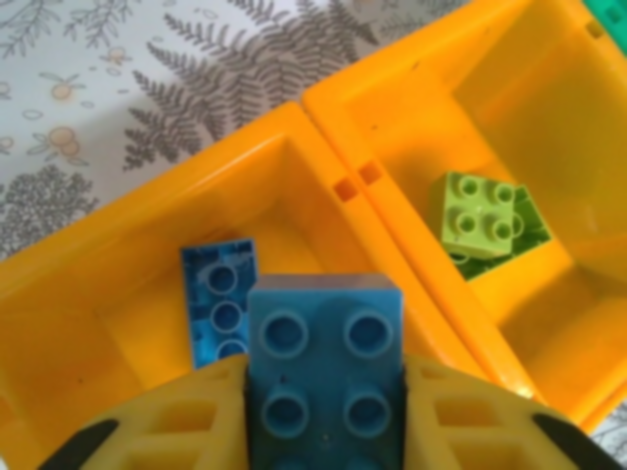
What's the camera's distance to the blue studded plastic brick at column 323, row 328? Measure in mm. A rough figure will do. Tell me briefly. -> Roughly 73 mm.
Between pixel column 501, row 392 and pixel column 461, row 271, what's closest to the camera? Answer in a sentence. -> Pixel column 501, row 392 is closer.
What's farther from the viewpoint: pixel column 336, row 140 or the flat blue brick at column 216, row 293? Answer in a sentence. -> The flat blue brick at column 216, row 293 is the more distant one.
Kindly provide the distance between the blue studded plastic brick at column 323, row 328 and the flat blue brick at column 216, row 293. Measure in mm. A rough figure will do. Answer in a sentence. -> I get 92 mm.
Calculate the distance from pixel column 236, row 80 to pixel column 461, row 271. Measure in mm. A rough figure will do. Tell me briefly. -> About 153 mm apart.
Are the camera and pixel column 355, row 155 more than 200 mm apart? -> no
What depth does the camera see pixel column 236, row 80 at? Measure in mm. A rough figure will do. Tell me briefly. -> Maybe 205 mm.
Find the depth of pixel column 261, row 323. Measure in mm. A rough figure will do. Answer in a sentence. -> The camera is 74 mm from pixel column 261, row 323.
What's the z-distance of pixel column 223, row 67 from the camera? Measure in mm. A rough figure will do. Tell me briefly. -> Somewhere near 206 mm.
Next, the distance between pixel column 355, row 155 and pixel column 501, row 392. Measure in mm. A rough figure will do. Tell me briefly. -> Looks like 79 mm.
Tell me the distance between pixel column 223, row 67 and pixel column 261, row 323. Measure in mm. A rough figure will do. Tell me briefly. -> Around 175 mm.
